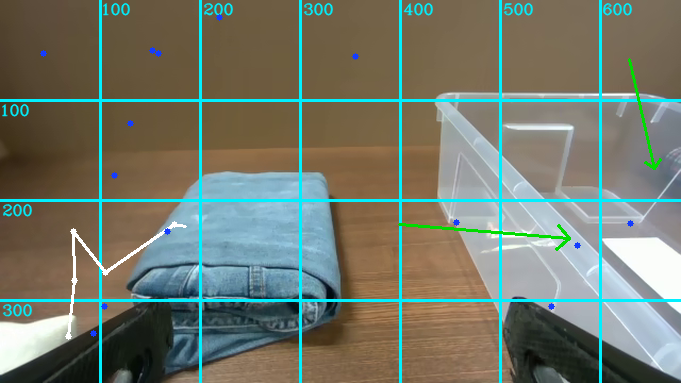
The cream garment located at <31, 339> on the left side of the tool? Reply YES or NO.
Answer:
YES
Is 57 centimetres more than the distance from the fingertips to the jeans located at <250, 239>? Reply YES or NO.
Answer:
YES
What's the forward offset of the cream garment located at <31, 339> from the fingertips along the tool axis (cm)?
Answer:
about 8.3 centimetres
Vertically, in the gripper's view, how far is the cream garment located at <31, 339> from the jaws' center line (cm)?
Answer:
down by 10.7 centimetres
